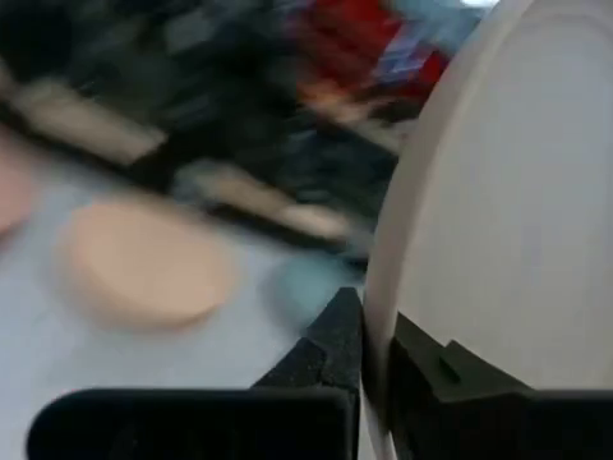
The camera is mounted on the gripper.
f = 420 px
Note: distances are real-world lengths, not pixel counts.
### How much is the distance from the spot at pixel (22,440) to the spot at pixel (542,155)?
34.9 centimetres

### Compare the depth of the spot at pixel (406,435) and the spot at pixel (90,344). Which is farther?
the spot at pixel (90,344)

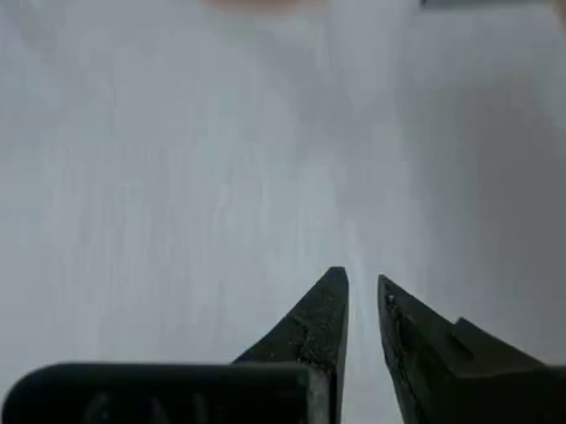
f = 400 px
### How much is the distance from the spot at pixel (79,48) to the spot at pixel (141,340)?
26.9 centimetres

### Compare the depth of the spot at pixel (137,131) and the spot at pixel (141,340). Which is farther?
the spot at pixel (137,131)

